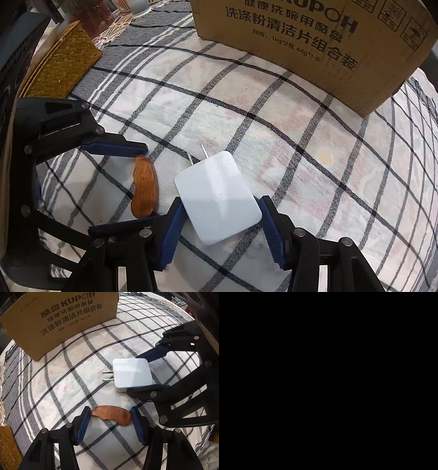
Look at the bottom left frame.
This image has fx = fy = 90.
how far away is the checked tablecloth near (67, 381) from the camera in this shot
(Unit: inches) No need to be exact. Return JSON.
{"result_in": 5}
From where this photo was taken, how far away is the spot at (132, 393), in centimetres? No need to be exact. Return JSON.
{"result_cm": 11}
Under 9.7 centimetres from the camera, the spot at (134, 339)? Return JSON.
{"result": false}
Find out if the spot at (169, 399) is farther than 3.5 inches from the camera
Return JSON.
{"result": false}
